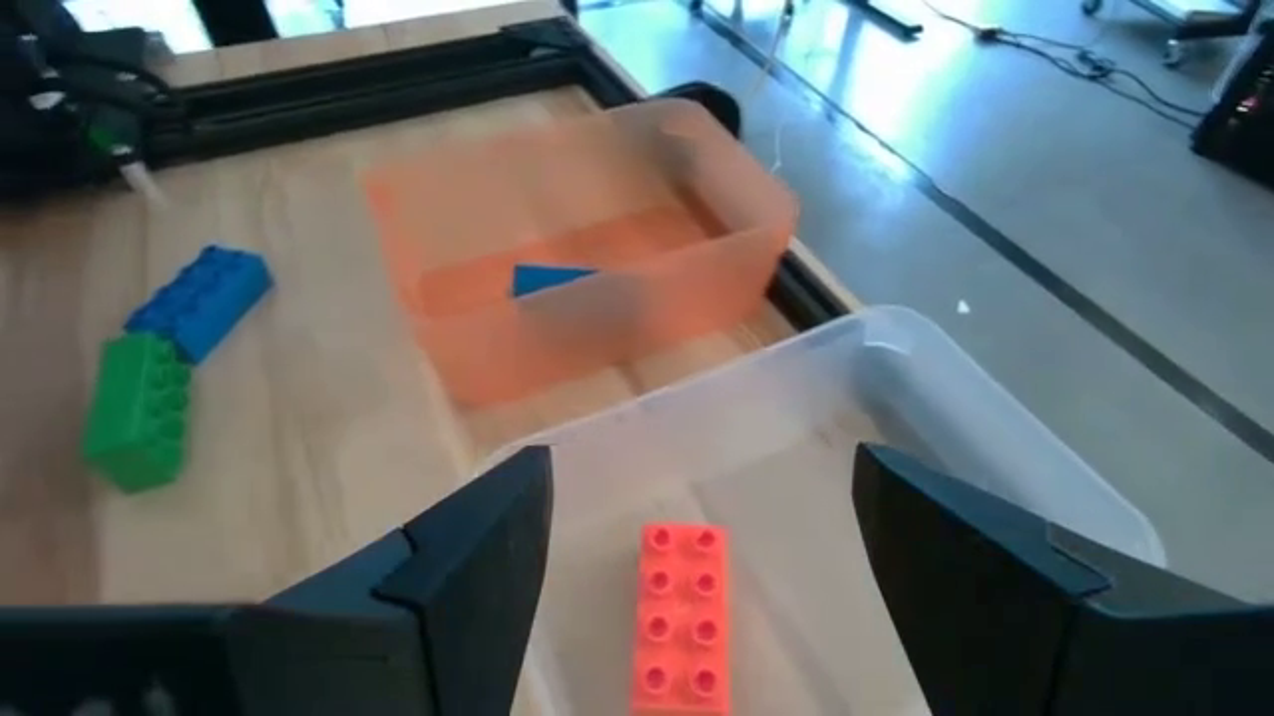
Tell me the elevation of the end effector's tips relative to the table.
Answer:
14.9 centimetres
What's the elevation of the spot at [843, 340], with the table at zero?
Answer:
5.3 centimetres
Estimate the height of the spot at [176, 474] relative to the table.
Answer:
0.0 centimetres
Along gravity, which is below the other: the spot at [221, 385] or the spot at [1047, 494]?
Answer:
the spot at [221, 385]
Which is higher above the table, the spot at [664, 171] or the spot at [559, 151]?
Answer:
the spot at [559, 151]
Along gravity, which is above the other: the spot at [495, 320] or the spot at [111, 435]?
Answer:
the spot at [495, 320]
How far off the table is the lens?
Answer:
24.4 centimetres
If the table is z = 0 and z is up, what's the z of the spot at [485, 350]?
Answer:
3.9 centimetres
